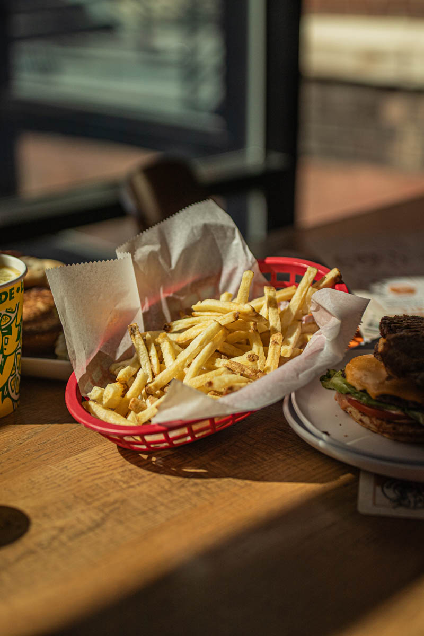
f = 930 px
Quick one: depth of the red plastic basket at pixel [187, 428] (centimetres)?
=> 64.3 centimeters, roughly.
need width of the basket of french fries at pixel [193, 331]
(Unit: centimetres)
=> Somewhere near 16.7 centimeters.
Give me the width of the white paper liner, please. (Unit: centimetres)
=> Best guess: 24.4 centimeters.
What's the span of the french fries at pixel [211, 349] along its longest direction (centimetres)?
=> Roughly 21.4 centimeters.
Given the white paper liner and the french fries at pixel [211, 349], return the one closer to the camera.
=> The french fries is closest.
